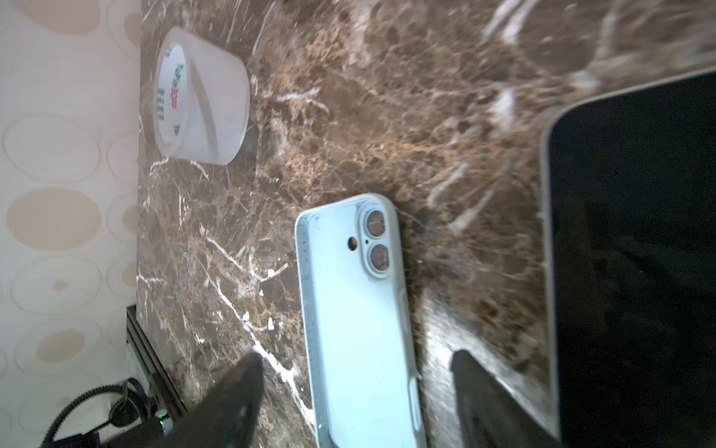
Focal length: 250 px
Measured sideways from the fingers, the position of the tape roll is 12.0cm to the left.
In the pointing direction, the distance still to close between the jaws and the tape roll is 14.9cm.
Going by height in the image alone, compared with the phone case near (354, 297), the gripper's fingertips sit lower.
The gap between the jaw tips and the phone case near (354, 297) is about 5.5cm.
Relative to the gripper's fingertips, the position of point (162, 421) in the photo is lower.
